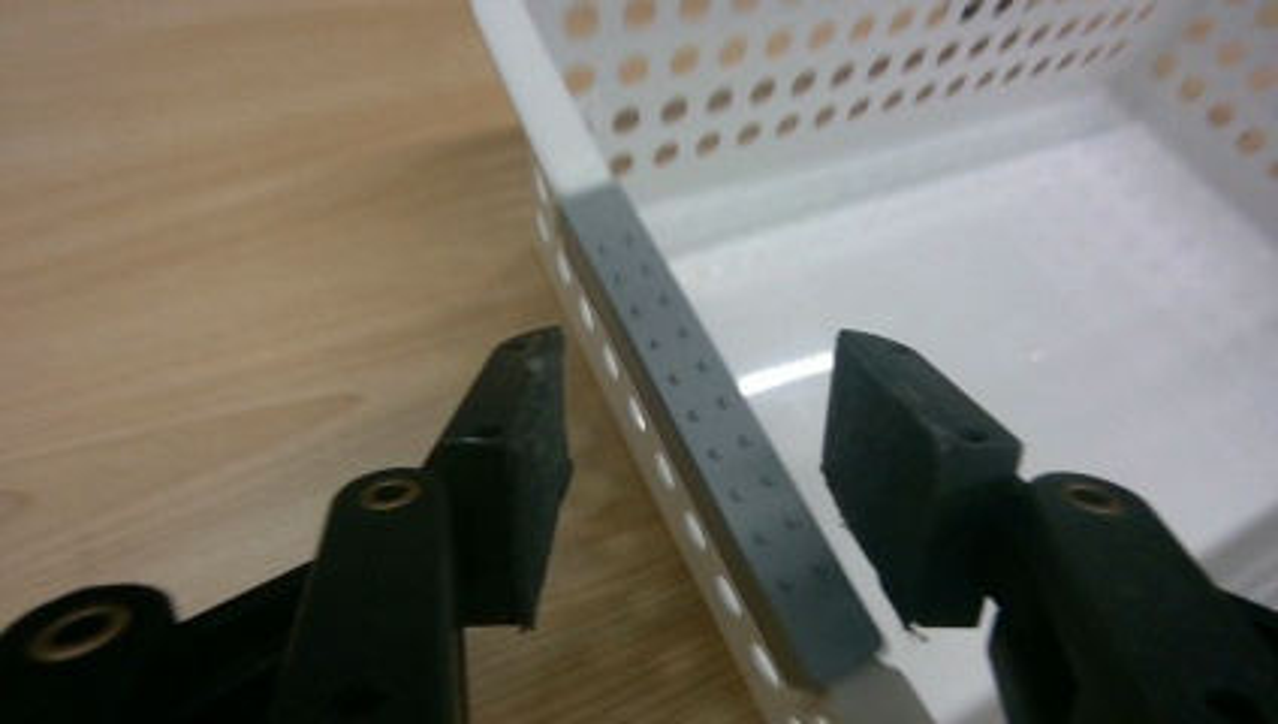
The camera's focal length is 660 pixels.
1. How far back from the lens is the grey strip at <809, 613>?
It's about 0.073 metres away.
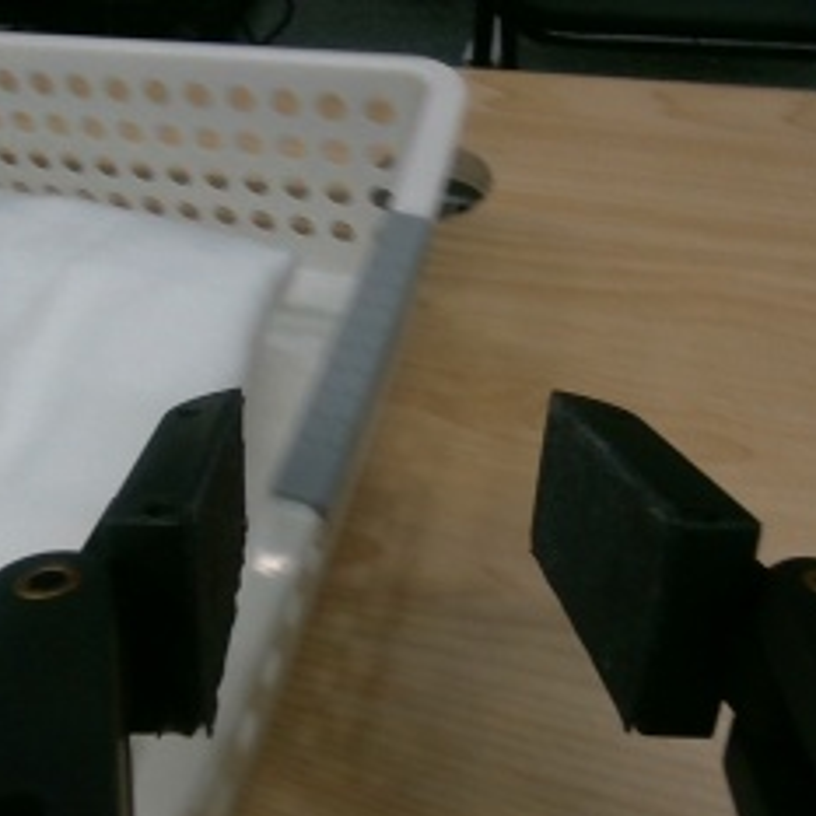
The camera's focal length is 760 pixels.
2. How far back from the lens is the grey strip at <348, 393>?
It's about 0.149 metres away.
